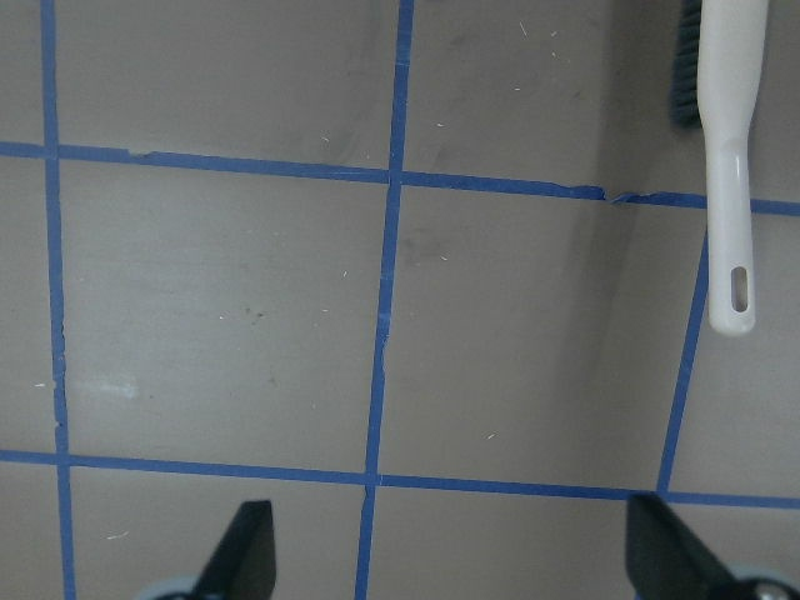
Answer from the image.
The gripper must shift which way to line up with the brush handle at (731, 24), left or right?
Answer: My answer: right.
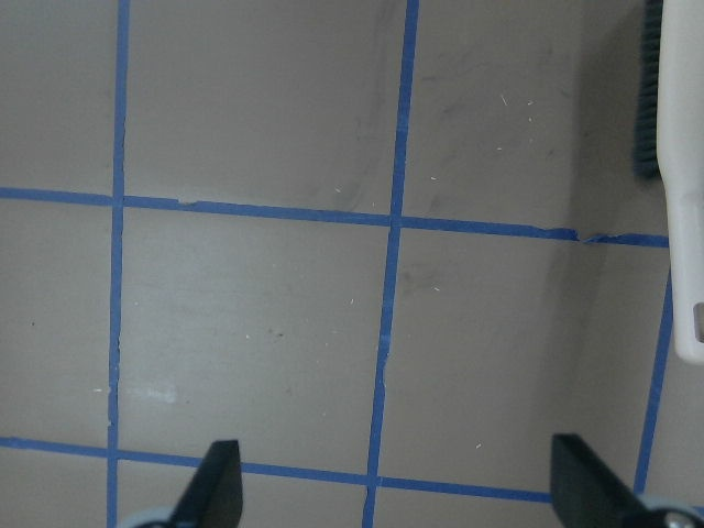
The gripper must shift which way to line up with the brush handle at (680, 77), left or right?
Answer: My answer: right.
